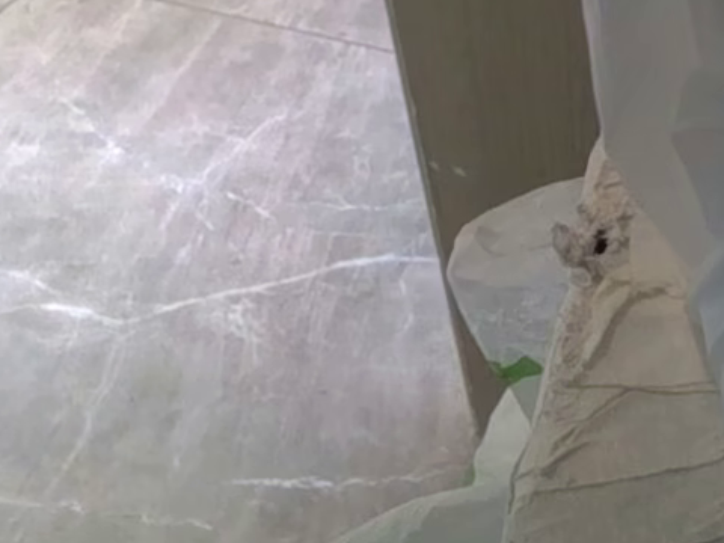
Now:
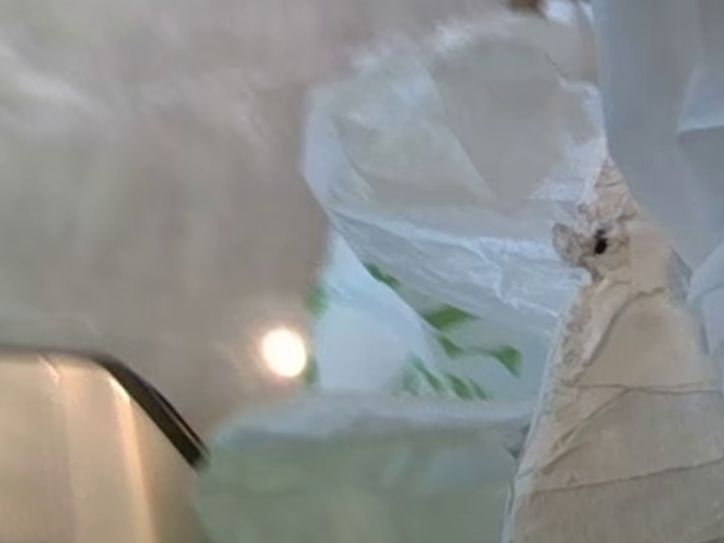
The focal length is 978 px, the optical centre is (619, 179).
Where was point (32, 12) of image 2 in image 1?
[68, 252]
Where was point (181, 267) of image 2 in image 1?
[170, 451]
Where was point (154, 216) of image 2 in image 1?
[150, 409]
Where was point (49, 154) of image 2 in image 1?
[64, 363]
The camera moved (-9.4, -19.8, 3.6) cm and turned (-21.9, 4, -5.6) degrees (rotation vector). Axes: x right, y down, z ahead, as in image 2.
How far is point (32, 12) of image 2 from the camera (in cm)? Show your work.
In image 1: (68, 252)
Lens distortion: small
With the camera's turn undone = (68, 252) rotated by (21.9, -4, 5.6) degrees = (-48, -202)
Parallax in y = -202 - 12 = -214 px
Pixels from centre = -202 - 179 = -381 px
Depth = (focal length · move down - pixels from centre · move ahead) / parallax = (978 · (-19.8) - (-381) · 3.6) / (-214) = (-19364.4 - (-1371.6)) / (-214) = -17992.8 / (-214) = 84.1 cm
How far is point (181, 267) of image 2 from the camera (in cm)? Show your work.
In image 1: (170, 451)
Lens distortion: small
With the camera's turn undone = (170, 451) rotated by (21.9, -4, 5.6) degrees = (89, 24)
Parallax in y = 24 - 267 = -243 px
Pixels from centre = 24 - 179 = -155 px
Depth = (focal length · move down - pixels from centre · move ahead) / parallax = (978 · (-19.8) - (-155) · 3.6) / (-243) = (-19364.4 - (-558)) / (-243) = -18806.4 / (-243) = 77.4 cm
